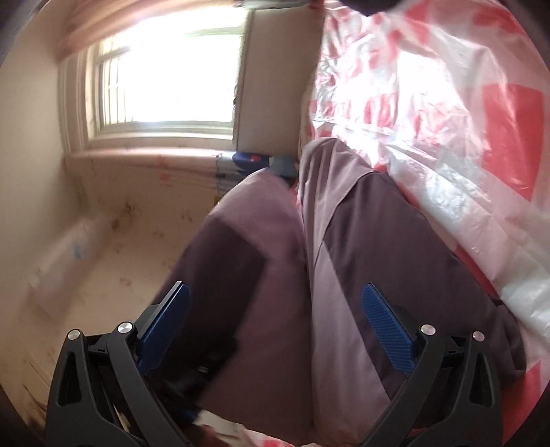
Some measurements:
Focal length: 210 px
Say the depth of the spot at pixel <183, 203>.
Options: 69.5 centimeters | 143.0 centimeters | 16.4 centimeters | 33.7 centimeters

143.0 centimeters

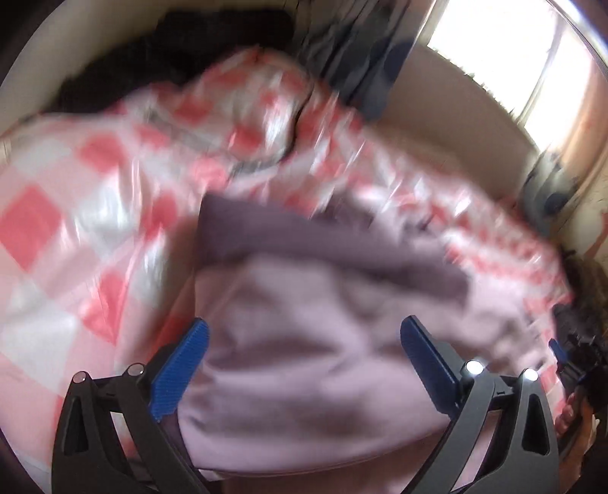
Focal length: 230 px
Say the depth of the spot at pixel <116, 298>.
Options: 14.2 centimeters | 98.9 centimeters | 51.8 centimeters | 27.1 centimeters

14.2 centimeters

